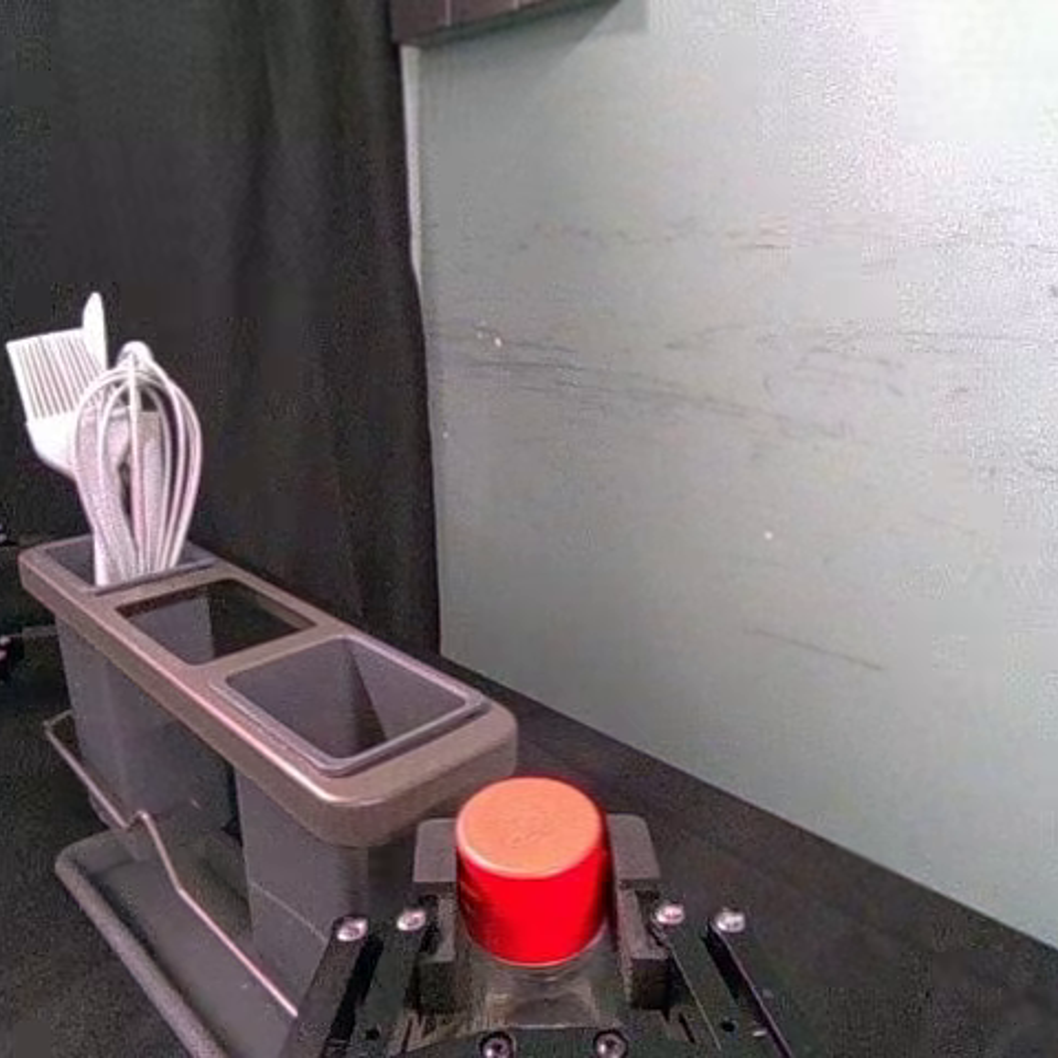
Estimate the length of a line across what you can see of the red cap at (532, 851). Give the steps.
Actual size ≈ 2.9 cm
Edges: (532, 779), (532, 962)
Size in the image = 962 − 779 = 183 px
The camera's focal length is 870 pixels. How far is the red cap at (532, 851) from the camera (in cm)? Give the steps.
Depth = focal length × actual size ÷ size in the image = 870 × 2.9 ÷ 183 = 13.8 cm
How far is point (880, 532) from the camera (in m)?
0.656
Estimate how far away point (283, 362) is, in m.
0.939
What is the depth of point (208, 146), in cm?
84.2
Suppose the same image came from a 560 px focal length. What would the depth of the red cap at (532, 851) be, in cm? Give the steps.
Depth = focal length × actual size ÷ size in the image = 560 × 2.9 ÷ 183 = 8.9 cm
